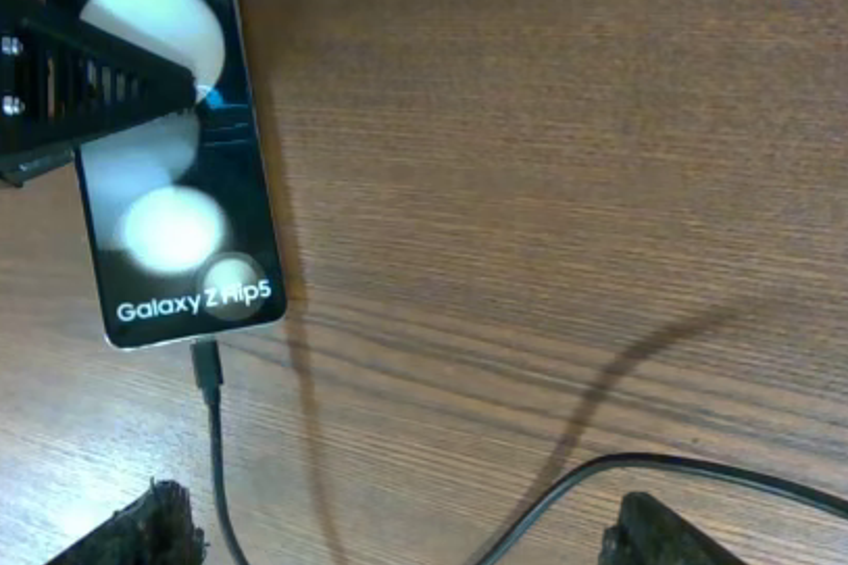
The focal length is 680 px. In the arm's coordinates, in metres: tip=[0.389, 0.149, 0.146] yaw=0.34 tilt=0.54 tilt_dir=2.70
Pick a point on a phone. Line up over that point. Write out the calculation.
Phone: at (180, 226)
Spot straight below the gripper: (584, 352)
Gap right in the picture ≈ -0.161 m
Gap up in the picture ≈ 0.043 m
Picture right, in the arm's axes = (cos(yaw), sin(yaw)) = (cos(0.34), sin(0.34)) = (0.943, 0.333)
Picture up, in the arm's axes = (-sin(yaw), cos(yaw)) = (-0.333, 0.943)
Move = gap right * picture right + gap up * picture up = -0.161 * (0.943, 0.333) + 0.043 * (-0.333, 0.943) = (-0.166, -0.013) m
New position = tip + move = (0.389, 0.149) + (-0.166, -0.013) = (0.223, 0.136) m
Distance to move = sqrt((-0.166)^2 + (-0.013)^2) = 0.167 m
Lined up to begin with (within 0.02 m)? 0.167 >= 0.02, so no
